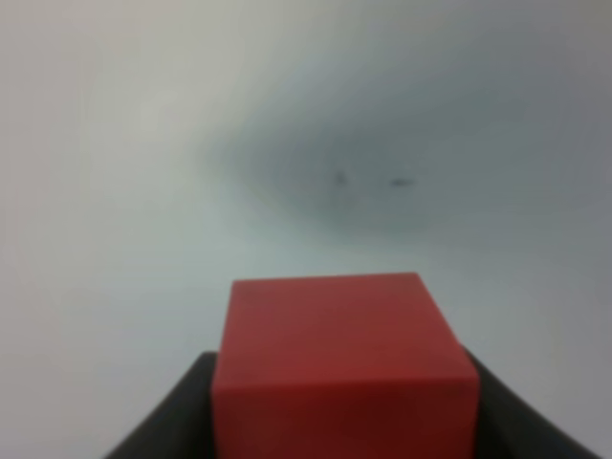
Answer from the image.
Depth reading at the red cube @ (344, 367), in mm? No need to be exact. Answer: 96
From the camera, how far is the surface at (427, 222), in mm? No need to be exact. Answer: 199
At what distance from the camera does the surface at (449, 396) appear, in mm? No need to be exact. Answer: 95
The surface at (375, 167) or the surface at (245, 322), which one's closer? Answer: surface at (245, 322)
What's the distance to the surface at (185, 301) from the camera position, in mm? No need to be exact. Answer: 205
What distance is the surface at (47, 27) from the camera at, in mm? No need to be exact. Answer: 176
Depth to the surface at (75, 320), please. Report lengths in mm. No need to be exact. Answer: 206
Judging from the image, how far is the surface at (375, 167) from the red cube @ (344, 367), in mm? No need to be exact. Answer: 107
